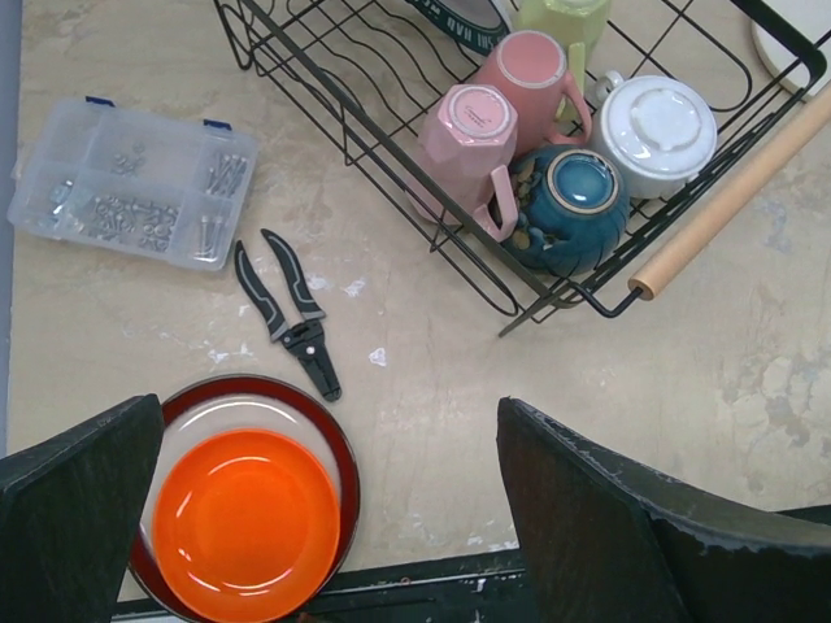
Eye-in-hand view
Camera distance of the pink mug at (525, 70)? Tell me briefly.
Approximately 45.2 centimeters.
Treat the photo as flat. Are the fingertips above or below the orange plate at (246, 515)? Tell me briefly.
The fingertips appear above the orange plate at (246, 515) in the photo.
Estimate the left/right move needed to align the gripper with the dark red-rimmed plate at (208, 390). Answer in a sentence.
My estimate is 12.1 centimeters to the left.
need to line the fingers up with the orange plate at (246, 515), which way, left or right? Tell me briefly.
Left, as far as I can tell.
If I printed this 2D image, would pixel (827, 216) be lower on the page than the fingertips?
No.
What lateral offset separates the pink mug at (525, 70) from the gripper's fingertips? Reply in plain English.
Roughly 14.5 centimeters to the right for the pink mug at (525, 70).
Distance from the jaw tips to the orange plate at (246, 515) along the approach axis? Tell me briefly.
Roughly 10.6 centimeters ahead of the tips.
